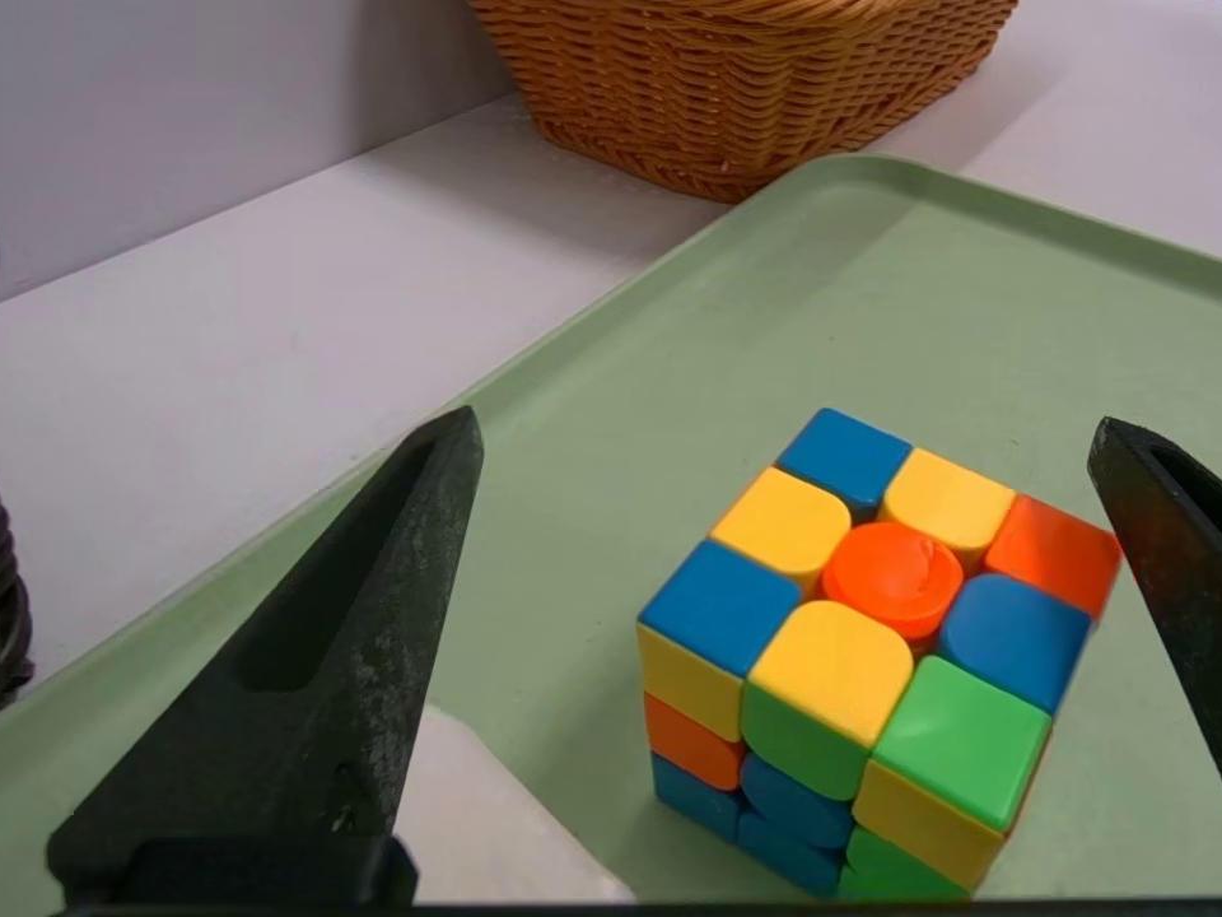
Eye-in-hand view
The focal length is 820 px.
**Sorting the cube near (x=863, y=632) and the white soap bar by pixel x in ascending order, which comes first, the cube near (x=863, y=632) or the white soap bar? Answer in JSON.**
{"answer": "the white soap bar"}

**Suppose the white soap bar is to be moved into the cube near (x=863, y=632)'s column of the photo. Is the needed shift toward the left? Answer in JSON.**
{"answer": "no"}

